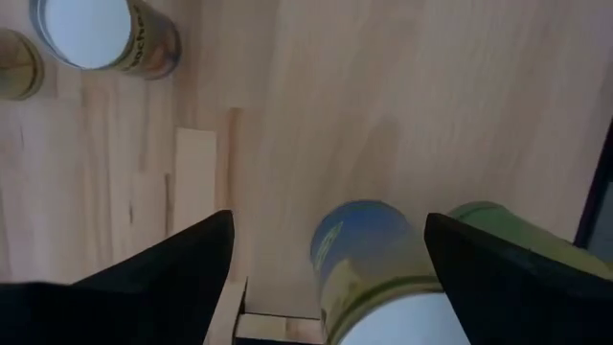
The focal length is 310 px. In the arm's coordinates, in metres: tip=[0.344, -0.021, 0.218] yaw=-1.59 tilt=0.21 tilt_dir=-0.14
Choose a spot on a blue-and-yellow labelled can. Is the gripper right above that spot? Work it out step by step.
Blue-and-yellow labelled can: at (369, 268)
Spot straight below the gripper: (322, 187)
Offset right in the image ≈ 0.015 m
Offset up in the image ≈ -0.023 m
Image right, in the arm's axes = (cos(yaw), sin(yaw)) = (cos(-1.59), sin(-1.59)) = (-0.019, -1.000)
Image up, in the arm's axes = (-sin(yaw), cos(yaw)) = (1.000, -0.019)
Move = offset right * image right + offset up * image up = 0.015 * (-0.019, -1.000) + (-0.023) * (1.000, -0.019) = (-0.023, -0.015) m
Target = tip + move = (0.344, -0.021) + (-0.023, -0.015) = (0.321, -0.036) m
Length of the move = sqrt((-0.023)^2 + (-0.015)^2) = 0.027 m
Lined up (within 0.02 m)? 0.027 >= 0.02, so no
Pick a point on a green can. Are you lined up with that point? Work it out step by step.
Green can: at (488, 220)
Spot straight below the gripper: (322, 187)
Offset right in the image ≈ 0.092 m
Offset up in the image ≈ -0.016 m
Image right, in the arm's axes = (cos(yaw), sin(yaw)) = (cos(-1.59), sin(-1.59)) = (-0.019, -1.000)
Image up, in the arm's axes = (-sin(yaw), cos(yaw)) = (1.000, -0.019)
Move = offset right * image right + offset up * image up = 0.092 * (-0.019, -1.000) + (-0.016) * (1.000, -0.019) = (-0.018, -0.092) m
Target = tip + move = (0.344, -0.021) + (-0.018, -0.092) = (0.326, -0.113) m
Length of the move = sqrt((-0.018)^2 + (-0.092)^2) = 0.094 m
Lined up (within 0.02 m)? 0.094 >= 0.02, so no
